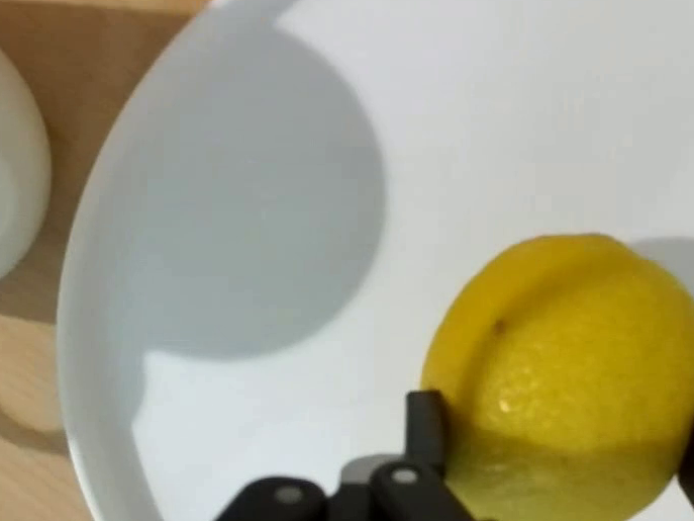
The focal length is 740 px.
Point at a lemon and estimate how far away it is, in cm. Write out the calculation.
Pixel: (571, 349)
Edges: (432, 339), (690, 431)
Span in the image = √((690 − 432)² + (431 − 339)²) = 274 px
Actual span ≈ 5.9 cm
Depth = focal length × actual span / span in the image = 740 × 5.9 / 274 = 15.9 cm
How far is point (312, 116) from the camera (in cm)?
20.5
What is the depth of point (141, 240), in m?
0.20
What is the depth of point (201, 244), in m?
0.21
